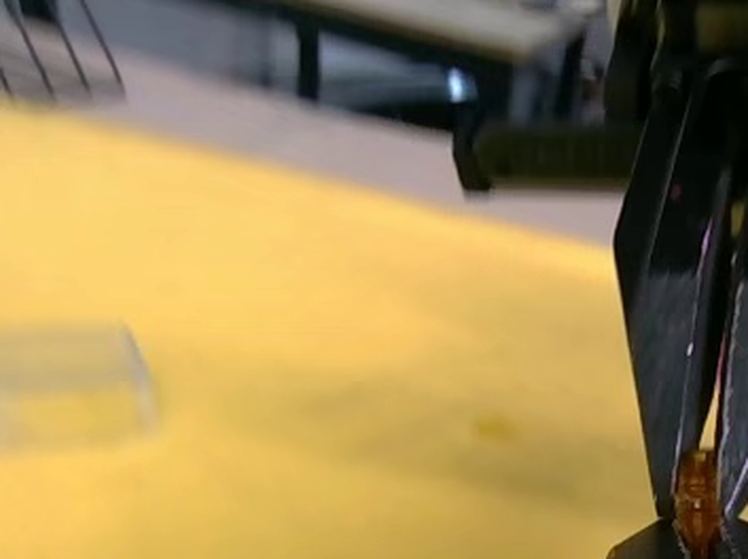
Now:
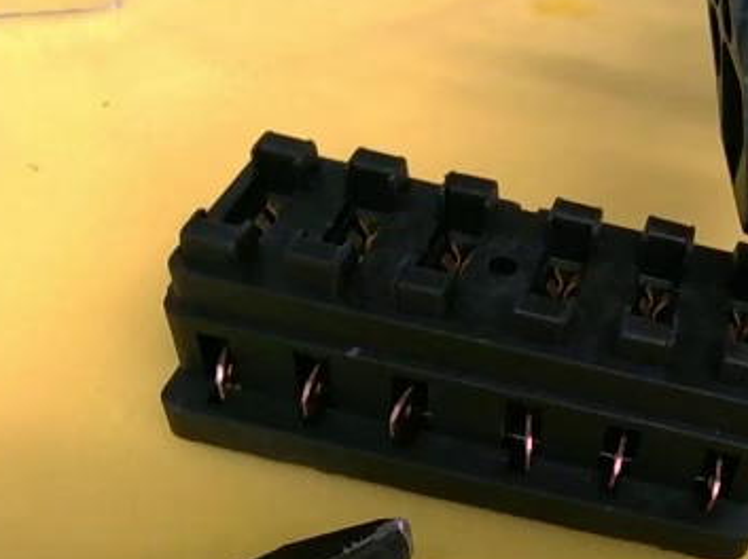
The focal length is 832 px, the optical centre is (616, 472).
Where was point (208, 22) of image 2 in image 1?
[221, 446]
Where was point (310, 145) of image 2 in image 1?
out of view
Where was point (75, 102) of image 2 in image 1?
[115, 524]
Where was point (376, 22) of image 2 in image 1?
[351, 446]
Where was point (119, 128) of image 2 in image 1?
[149, 547]
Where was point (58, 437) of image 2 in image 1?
out of view
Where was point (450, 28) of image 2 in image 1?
[408, 451]
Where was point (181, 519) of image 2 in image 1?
out of view
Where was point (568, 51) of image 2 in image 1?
[498, 473]
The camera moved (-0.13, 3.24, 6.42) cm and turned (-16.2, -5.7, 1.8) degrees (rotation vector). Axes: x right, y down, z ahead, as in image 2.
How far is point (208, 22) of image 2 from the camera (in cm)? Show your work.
Same point in image 1: (221, 446)
Lens distortion: small
With the camera's turn undone = (221, 446) rotated by (16.2, 5.7, -1.8) degrees = (298, 220)
Disparity in y = 220 − 22 = 198 px
Pixels from centre = 220 − 472 = -252 px
Depth = (focal length × move down − pixels from centre × move ahead) ÷ disparity = (832 × 3.24 − (-252) × 6.42) ÷ 198 = (2695.68 − (-1617.84)) ÷ 198 = 4313.52 ÷ 198 = 21.8 cm
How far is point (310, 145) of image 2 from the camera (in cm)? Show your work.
Same point in image 1: out of view, so can't triangulate
Depth by eye ≈ 13.5 cm
